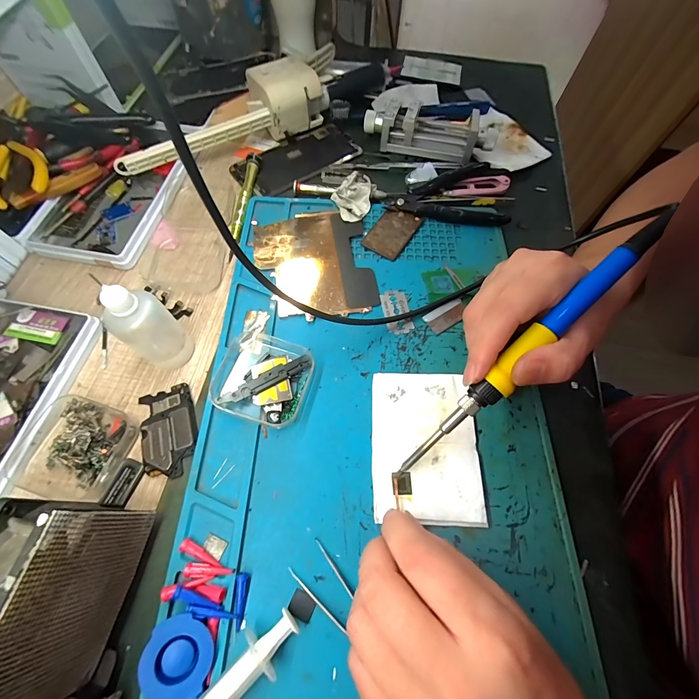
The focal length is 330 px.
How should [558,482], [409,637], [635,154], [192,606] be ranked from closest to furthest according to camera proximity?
1. [409,637]
2. [192,606]
3. [558,482]
4. [635,154]

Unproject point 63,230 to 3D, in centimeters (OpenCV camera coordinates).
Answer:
(-27.1, -11.3, 30.9)

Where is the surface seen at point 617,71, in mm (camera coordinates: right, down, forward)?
(570, -591, 692)

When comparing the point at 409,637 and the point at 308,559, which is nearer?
the point at 409,637

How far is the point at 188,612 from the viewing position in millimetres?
178

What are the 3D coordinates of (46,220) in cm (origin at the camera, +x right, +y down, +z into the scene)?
(-28.4, -12.0, 30.4)

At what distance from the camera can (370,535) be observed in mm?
206

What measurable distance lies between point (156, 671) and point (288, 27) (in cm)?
60.1

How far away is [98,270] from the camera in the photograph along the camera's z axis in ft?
0.959

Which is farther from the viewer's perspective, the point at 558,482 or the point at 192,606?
the point at 558,482

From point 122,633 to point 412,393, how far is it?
0.223 metres

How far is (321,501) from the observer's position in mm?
214

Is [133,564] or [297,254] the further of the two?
[297,254]

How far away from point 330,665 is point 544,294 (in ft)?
0.786

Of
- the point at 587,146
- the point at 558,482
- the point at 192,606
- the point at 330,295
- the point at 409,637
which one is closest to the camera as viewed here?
the point at 409,637

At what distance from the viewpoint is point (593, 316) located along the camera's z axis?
0.650 ft

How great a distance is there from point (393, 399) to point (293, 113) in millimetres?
320

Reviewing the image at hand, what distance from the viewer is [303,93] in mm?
337

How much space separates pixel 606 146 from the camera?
756 millimetres

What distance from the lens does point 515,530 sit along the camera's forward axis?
209 mm

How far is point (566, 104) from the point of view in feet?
2.483

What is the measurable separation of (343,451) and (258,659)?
115mm

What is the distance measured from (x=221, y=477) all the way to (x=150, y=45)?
54.7 centimetres
